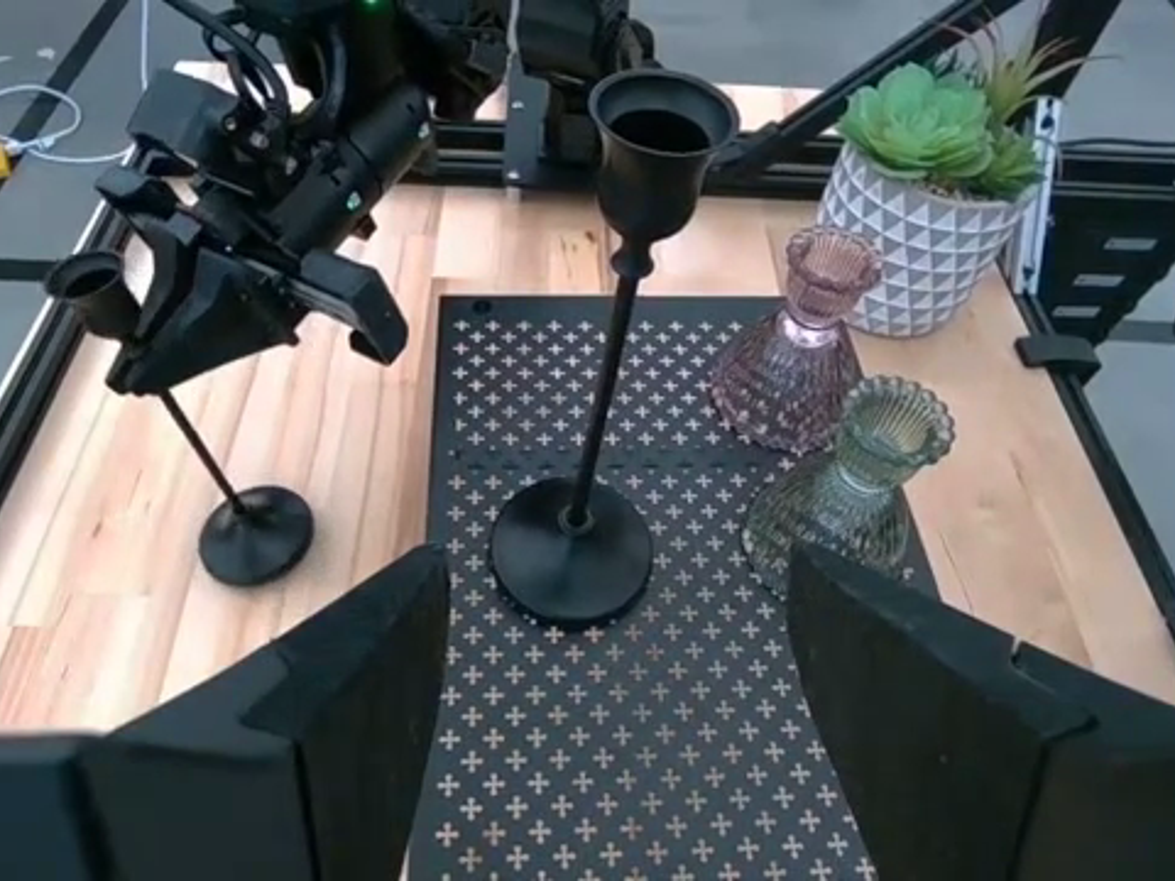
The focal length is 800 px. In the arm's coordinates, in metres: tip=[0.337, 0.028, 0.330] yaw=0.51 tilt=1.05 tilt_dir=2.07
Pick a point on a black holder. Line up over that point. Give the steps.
Black holder: at (571, 529)
Going straight down, the gripper lands: below the image
Offset right in the image ~ 0.000 m
Offset up in the image ~ 0.132 m
Image right, in the arm's axes = (cos(yaw), sin(yaw)) = (cos(0.51), sin(0.51)) = (0.873, 0.488)
Image up, in the arm's axes = (-sin(yaw), cos(yaw)) = (-0.488, 0.873)
Move = offset right * image right + offset up * image up = 0.000 * (0.873, 0.488) + 0.132 * (-0.488, 0.873) = (-0.064, 0.115) m
Target = tip + move = (0.337, 0.028) + (-0.064, 0.115) = (0.273, 0.143) m
Length of the move = sqrt((-0.064)**2 + 0.115**2) = 0.132 m
Lined up to begin with (within 0.02 m)? 0.132 >= 0.02, so no
